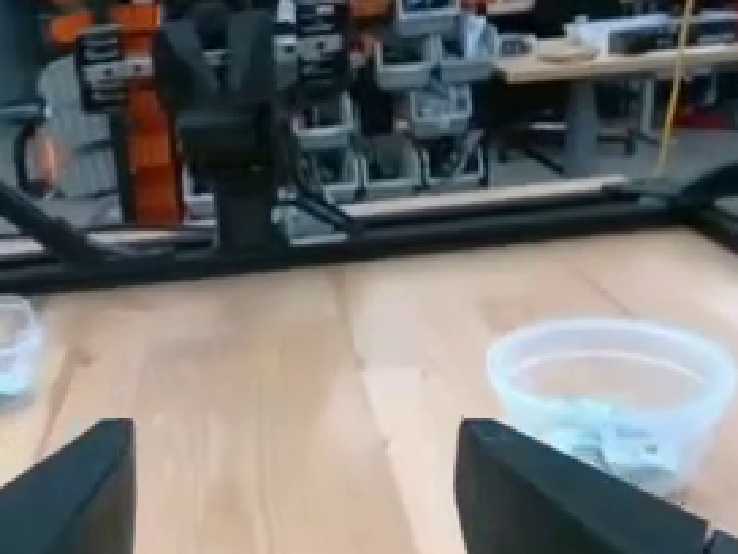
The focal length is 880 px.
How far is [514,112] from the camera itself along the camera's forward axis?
8.266 feet

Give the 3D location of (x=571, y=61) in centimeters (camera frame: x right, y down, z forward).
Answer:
(48.0, -53.0, 229.9)

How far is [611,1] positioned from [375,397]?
11.525ft

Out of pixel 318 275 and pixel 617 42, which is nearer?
pixel 318 275

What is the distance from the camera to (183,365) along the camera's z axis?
1.836ft

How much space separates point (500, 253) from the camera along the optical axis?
727 mm

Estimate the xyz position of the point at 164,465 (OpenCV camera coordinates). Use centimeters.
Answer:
(-10.8, 9.9, 44.6)

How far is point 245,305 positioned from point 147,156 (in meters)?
1.992

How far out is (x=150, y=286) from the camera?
0.711m

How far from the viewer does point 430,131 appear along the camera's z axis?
88.18 inches

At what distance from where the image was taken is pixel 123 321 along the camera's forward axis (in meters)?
0.637

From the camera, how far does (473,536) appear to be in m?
0.103

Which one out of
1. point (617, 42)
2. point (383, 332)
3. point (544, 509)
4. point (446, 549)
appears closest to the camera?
point (544, 509)

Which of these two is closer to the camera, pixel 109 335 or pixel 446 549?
pixel 446 549

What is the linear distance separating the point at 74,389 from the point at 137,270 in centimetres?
19.1

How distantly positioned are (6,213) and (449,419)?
0.412 meters

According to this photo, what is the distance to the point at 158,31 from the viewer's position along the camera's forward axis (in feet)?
1.841

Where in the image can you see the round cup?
[611, 397]
